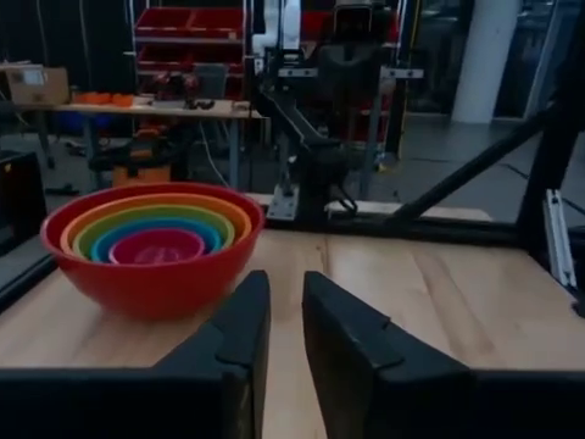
Prompt: Someone sharing the camera's viewpoint is told to glance toward the blue bowl at (194,226). With 12 o'clock straight ahead, should they glance nearer 3 o'clock or 9 o'clock?
Response: 9 o'clock

Prompt: Which side of the large red bowl at (155,293) would you tap to send it toward the middle of the picture, right or left?
Response: left

Prompt: Is the part of the blue bowl at (194,226) lost if only the right half of the frame is kept?
Response: yes

